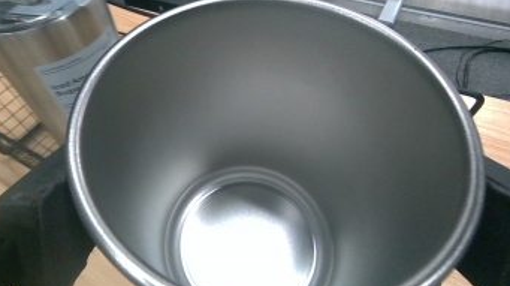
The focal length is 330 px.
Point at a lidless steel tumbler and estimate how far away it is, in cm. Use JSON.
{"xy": [272, 169], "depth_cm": 12.1}
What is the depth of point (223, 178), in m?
0.12
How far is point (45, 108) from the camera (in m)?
0.24
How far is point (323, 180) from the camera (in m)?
0.11
